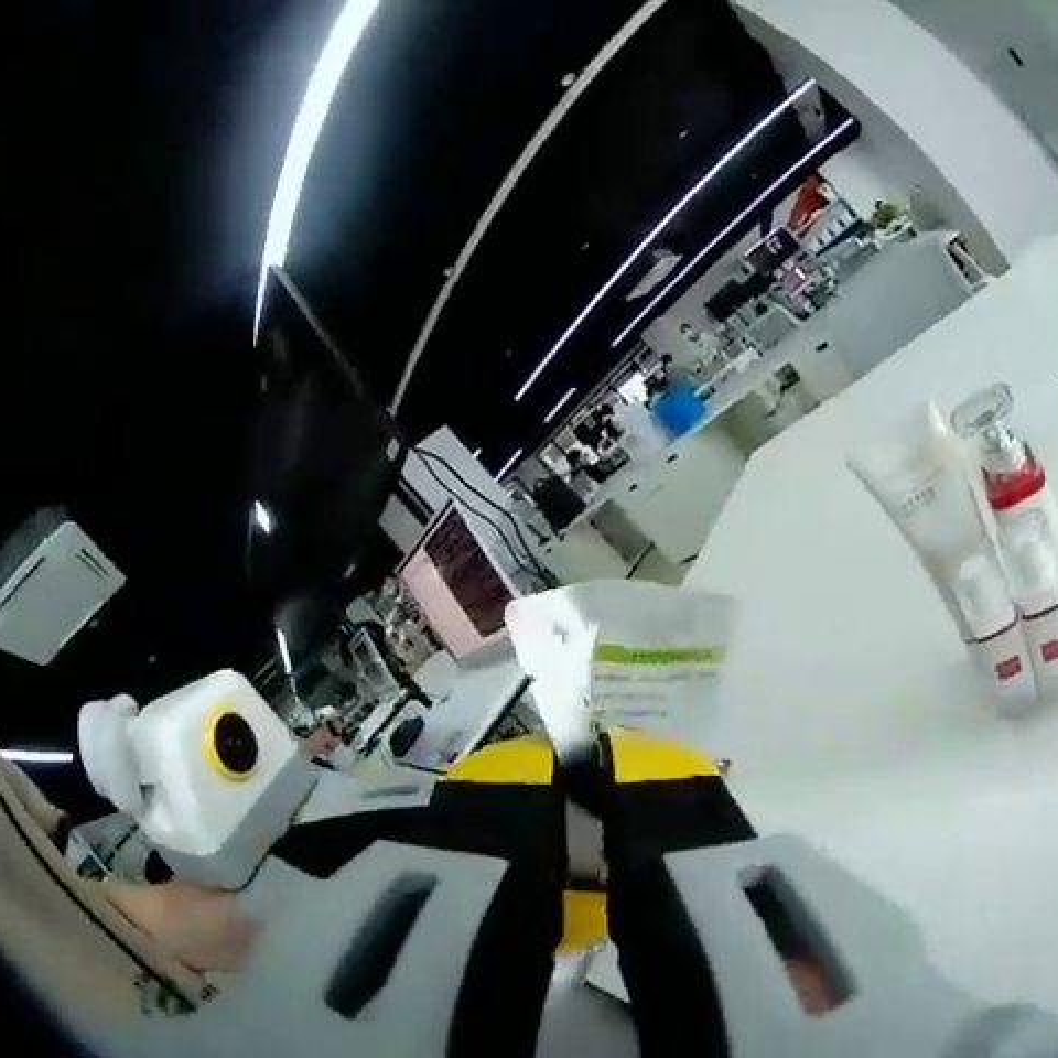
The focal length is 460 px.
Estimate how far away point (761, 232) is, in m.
4.305
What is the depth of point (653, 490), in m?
3.021
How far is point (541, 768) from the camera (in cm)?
8.6
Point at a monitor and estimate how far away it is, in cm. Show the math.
Position in the image: (452, 578)
Opposite edges: (424, 535), (497, 642)
Size in the image = √((497 - 424)² + (642 - 535)²) = 130 px
Physical size ≈ 21.6 cm
Depth = focal length × physical size / size in the image = 460 × 21.6 / 130 = 76.4 cm
